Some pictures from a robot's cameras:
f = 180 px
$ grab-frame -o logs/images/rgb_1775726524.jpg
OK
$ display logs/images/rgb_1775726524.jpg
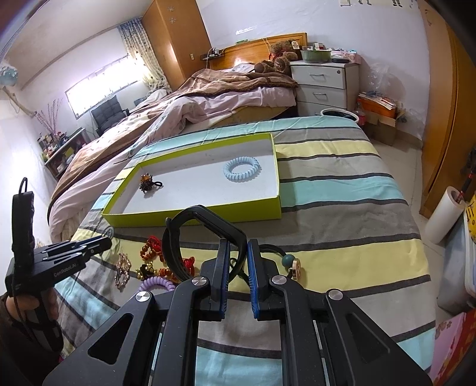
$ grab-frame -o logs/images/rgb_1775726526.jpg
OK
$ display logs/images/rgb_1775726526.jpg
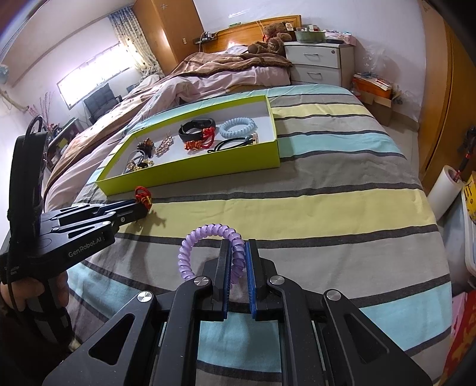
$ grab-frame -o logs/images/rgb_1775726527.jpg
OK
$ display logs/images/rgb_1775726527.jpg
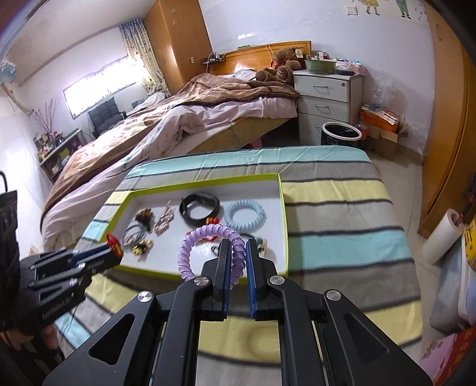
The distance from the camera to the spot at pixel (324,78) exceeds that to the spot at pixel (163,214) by 53cm.
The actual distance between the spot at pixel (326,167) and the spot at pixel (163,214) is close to 29cm.
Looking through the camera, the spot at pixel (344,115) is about 90cm away.
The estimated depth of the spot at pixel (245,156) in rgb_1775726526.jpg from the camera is 18cm.
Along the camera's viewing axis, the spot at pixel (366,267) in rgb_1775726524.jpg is 13cm out.
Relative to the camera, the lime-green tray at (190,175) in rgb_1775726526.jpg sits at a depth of 21cm.
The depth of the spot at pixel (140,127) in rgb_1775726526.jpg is 43cm.
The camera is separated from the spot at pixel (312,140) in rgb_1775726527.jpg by 121cm.
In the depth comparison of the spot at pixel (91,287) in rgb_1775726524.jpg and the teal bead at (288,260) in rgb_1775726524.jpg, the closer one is the teal bead at (288,260) in rgb_1775726524.jpg.
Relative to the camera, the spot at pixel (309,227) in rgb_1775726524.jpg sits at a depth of 18cm.
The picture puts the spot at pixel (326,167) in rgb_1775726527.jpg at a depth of 29cm.
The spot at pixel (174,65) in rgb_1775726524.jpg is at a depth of 185cm.
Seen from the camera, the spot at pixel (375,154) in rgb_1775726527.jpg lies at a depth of 105cm.
